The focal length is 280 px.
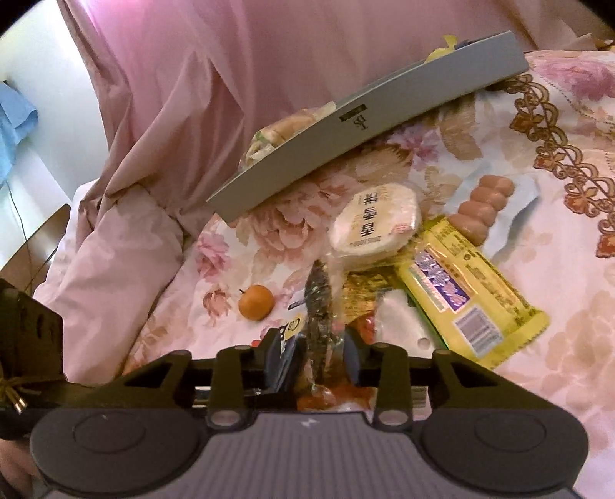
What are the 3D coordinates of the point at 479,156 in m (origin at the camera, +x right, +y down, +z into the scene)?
(0.146, -0.095, 0.199)

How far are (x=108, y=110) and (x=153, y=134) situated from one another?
0.651ft

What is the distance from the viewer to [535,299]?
4.64 inches

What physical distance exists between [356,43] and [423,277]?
43.1cm

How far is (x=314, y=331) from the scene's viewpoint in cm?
13.7

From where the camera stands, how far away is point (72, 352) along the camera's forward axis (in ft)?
0.889

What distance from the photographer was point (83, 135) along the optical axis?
782 mm

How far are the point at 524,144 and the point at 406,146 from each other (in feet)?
0.363

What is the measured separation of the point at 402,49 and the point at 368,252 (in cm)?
41.0

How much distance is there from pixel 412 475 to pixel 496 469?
0.65 inches

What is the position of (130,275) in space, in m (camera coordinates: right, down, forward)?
(-0.276, 0.014, 0.376)

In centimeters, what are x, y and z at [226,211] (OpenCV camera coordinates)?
(-9.1, -6.0, 30.0)

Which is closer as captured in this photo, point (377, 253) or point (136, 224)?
point (377, 253)

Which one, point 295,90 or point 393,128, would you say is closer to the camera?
point 393,128

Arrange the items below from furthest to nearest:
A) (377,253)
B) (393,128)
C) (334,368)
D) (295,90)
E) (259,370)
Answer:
(295,90), (393,128), (377,253), (334,368), (259,370)

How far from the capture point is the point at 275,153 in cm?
24.0

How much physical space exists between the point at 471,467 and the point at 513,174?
22.6 cm

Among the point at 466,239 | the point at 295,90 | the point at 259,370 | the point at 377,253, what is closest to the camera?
the point at 259,370

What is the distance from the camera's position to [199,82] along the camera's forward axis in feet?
1.338

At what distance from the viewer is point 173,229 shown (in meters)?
0.496

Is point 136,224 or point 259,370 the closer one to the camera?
point 259,370

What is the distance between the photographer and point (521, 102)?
0.155 metres

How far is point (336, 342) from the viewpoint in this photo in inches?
5.20
